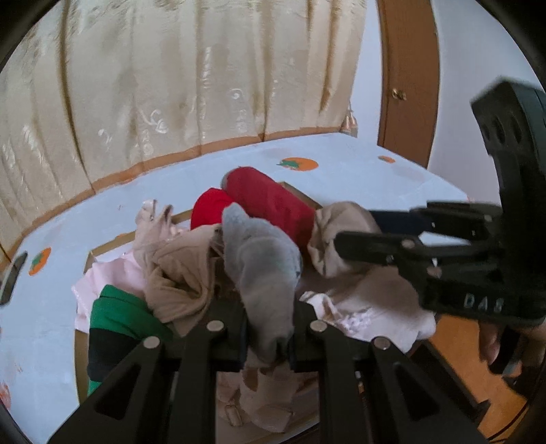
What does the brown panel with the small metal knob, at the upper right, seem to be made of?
It seems to be made of wood.

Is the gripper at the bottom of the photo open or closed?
The gripper appears to be closed, or nearly so, around a bunch of grey fabric.

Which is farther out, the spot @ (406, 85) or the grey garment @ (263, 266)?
The spot @ (406, 85)

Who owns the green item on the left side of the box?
The photo cannot show that.

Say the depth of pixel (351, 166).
42.3 centimeters

